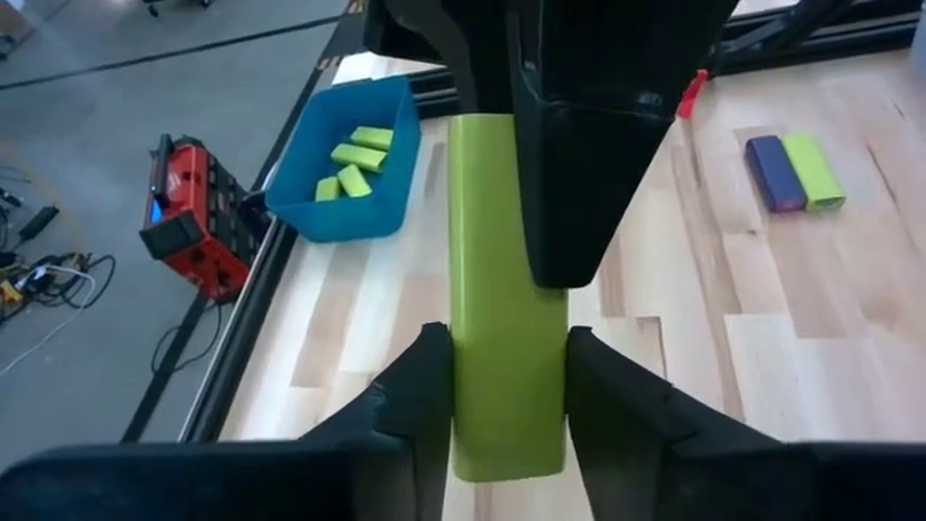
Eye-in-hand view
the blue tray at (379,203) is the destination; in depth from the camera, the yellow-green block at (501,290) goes farther
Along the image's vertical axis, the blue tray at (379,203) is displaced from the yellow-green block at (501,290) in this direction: up.
